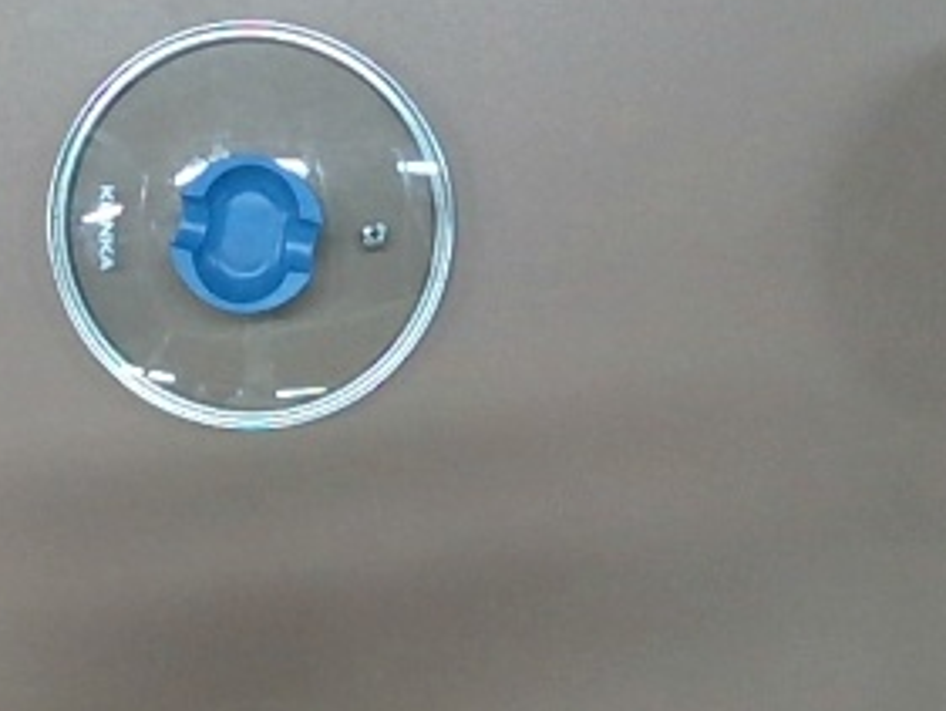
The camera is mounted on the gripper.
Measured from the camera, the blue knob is 0.51 meters away.
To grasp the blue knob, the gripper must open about 0.05 meters.
